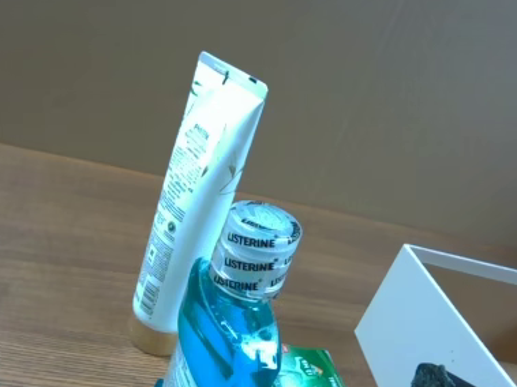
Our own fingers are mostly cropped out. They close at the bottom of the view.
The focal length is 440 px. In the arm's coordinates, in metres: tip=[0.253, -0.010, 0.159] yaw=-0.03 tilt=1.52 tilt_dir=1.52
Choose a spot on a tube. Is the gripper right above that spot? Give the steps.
Tube: pixel (227, 93)
Spot straight below the gripper: below the picture
Gap right in the picture: about 0.012 m
Gap up in the picture: about 0.194 m
Picture right, in the arm's axes = (cos(yaw), sin(yaw)) = (cos(-0.03), sin(-0.03)) = (1.000, -0.030)
Picture up, in the arm's axes = (-sin(yaw), cos(yaw)) = (0.030, 1.000)
Move = gap right * picture right + gap up * picture up = 0.012 * (1.000, -0.030) + 0.194 * (0.030, 1.000) = (0.018, 0.194) m
Target = tip + move = (0.253, -0.010) + (0.018, 0.194) = (0.271, 0.184) m
Length of the move = sqrt(0.018^2 + 0.194^2) = 0.195 m
Lined up (within 0.02 m)? 0.195 >= 0.02, so no
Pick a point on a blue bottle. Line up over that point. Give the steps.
Blue bottle: pixel (223, 369)
Spot straight below the gripper: below the picture
Gap right in the picture: about 0.028 m
Gap up in the picture: about 0.066 m
Picture right, in the arm's axes = (cos(yaw), sin(yaw)) = (cos(-0.03), sin(-0.03)) = (1.000, -0.030)
Picture up, in the arm's axes = (-sin(yaw), cos(yaw)) = (0.030, 1.000)
Move = gap right * picture right + gap up * picture up = 0.028 * (1.000, -0.030) + 0.066 * (0.030, 1.000) = (0.030, 0.065) m
Target = tip + move = (0.253, -0.010) + (0.030, 0.065) = (0.283, 0.055) m
Length of the move = sqrt(0.030^2 + 0.065^2) = 0.072 m
Already lined up (within 0.02 m)? 0.072 >= 0.02, so no
